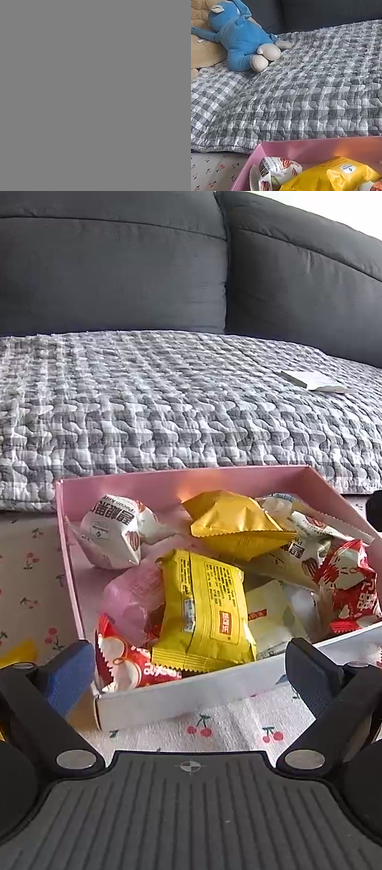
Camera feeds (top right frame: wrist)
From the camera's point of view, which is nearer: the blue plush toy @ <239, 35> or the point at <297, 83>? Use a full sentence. Depth-wise, of the blue plush toy @ <239, 35> and the point at <297, 83>, the nearer is the point at <297, 83>.
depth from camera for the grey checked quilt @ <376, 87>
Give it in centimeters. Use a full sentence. From the viewpoint of this photo, the grey checked quilt @ <376, 87> is 38.4 cm away.
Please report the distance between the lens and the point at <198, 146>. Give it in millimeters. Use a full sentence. From where the picture was taken, the point at <198, 146> is about 509 mm away.
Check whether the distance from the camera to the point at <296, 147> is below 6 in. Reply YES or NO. NO
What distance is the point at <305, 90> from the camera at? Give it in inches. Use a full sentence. The estimated depth of the point at <305, 90> from the camera is 17.8 in.
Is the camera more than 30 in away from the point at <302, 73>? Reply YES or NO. NO
